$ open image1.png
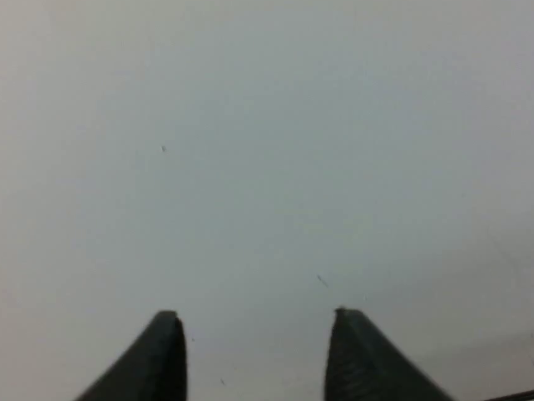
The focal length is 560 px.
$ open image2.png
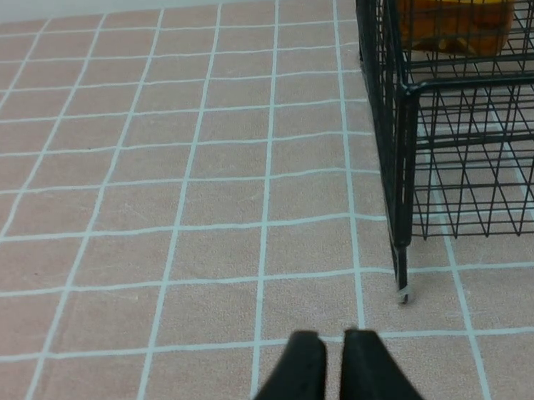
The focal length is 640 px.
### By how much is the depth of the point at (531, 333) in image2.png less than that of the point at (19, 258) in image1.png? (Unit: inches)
3.4 in

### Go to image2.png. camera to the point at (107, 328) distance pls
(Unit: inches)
around 12.1 in

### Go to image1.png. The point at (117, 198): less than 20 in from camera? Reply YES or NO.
YES

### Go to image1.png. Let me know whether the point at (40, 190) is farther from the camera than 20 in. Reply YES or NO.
NO

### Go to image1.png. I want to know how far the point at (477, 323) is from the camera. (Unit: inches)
around 15.1 in

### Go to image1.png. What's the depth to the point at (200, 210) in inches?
around 13.3 in

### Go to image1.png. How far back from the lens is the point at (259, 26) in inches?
around 11.3 in

